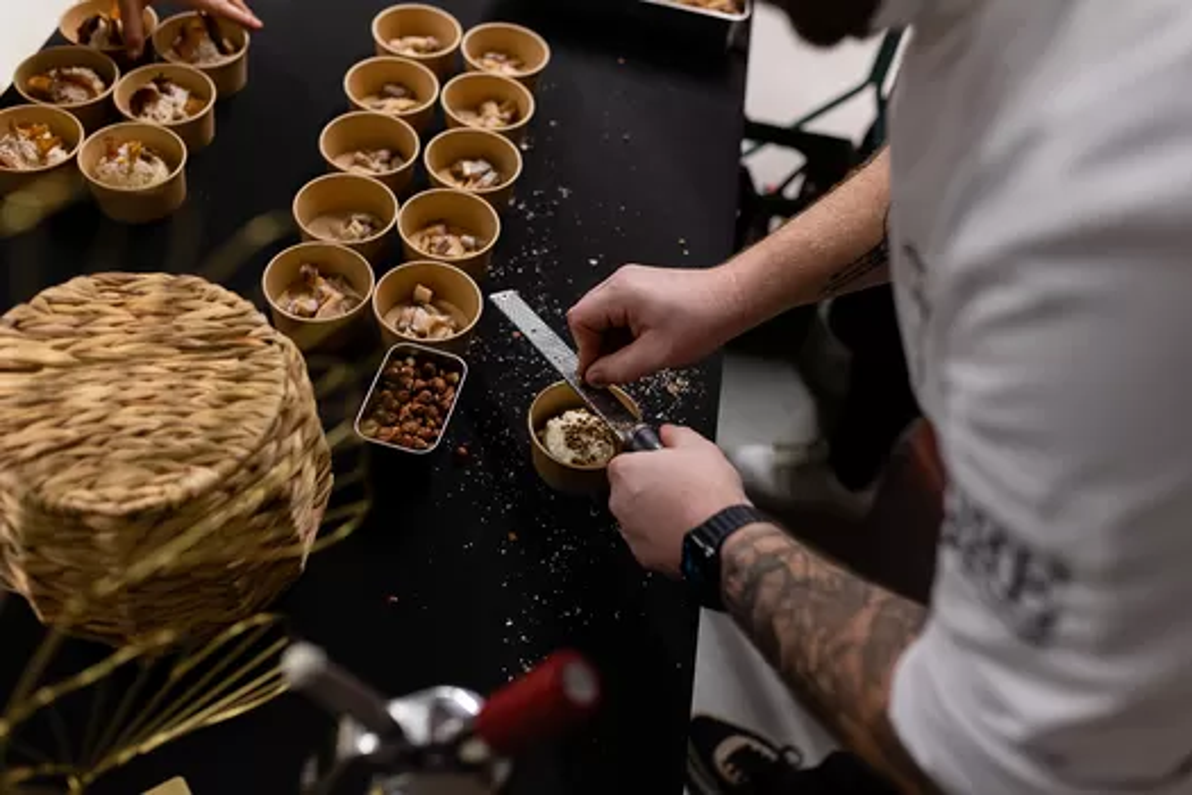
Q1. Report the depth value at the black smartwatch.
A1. Approximately 1.18 m.

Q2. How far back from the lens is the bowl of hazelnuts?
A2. Approximately 1.33 m.

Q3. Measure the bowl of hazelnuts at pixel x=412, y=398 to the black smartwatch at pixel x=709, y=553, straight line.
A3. Approximately 0.29 m.

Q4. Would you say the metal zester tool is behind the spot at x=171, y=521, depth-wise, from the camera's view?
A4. Yes.

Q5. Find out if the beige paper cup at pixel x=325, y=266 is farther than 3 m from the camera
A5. No.

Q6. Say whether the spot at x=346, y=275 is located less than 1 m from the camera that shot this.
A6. No.

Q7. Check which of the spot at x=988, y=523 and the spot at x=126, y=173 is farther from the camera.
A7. The spot at x=126, y=173.

